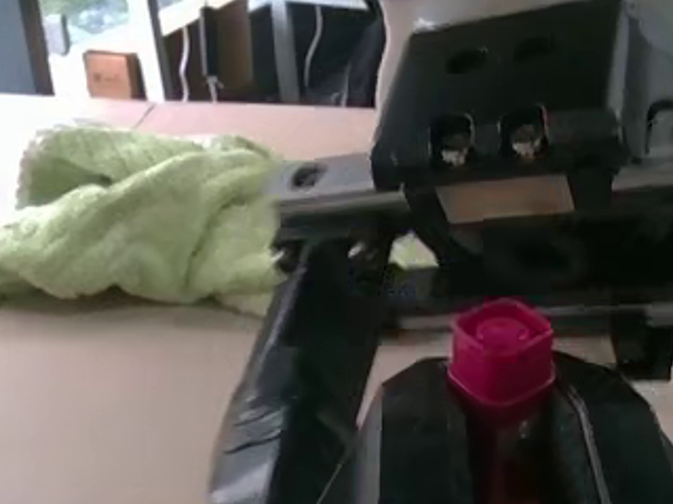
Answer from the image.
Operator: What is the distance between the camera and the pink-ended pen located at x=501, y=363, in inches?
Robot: 3.3
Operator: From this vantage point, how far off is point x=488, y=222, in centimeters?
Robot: 12.1
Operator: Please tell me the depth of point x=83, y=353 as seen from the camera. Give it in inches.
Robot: 14.7
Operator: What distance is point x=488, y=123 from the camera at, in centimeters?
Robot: 11.0
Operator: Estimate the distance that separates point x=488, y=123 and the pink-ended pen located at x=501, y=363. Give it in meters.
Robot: 0.039
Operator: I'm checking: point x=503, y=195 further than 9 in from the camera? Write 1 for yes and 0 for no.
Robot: 0
